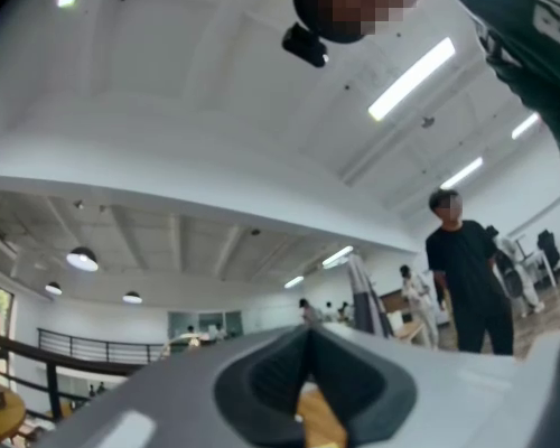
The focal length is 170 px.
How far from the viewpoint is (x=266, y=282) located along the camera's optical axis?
647.5 cm

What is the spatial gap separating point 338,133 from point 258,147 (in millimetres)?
1318

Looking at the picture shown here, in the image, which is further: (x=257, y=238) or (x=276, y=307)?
(x=276, y=307)

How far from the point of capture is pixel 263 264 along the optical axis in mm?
5216

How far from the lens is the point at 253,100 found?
206.3 centimetres

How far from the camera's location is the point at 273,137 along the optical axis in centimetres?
254.4

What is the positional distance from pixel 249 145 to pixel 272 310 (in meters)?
5.765

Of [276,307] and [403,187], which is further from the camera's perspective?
[276,307]

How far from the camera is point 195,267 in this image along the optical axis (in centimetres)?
562.2

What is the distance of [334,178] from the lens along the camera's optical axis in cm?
290.8

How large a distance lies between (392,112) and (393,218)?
254.3 centimetres

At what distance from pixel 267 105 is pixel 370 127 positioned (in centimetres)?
163.9

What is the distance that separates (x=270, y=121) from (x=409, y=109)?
7.182 feet

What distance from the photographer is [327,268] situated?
5.659 meters

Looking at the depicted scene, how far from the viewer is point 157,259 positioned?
4675 millimetres

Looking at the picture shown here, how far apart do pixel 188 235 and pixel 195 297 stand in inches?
105.06

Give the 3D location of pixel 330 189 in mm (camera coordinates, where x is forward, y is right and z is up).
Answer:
(2597, 800, 558)

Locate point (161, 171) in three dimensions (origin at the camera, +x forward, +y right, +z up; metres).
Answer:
(1.315, -1.009, 0.451)

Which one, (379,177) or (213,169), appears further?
(379,177)

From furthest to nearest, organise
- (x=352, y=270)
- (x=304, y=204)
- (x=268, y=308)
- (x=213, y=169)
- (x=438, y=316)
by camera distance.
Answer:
1. (x=268, y=308)
2. (x=438, y=316)
3. (x=304, y=204)
4. (x=213, y=169)
5. (x=352, y=270)

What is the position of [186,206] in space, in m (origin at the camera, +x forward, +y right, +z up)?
(1.332, -0.763, 0.149)

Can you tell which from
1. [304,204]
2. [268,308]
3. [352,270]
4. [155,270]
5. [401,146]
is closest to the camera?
[352,270]

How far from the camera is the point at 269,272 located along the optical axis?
252.92 inches
